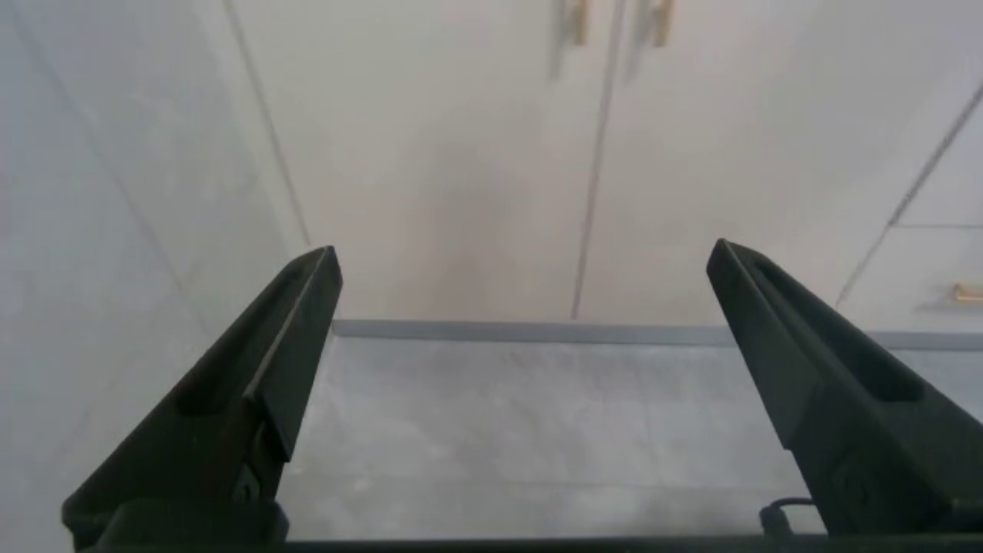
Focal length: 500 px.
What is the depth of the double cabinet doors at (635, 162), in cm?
64.4
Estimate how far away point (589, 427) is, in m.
0.833
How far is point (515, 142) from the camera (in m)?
0.618
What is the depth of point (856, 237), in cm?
69.5
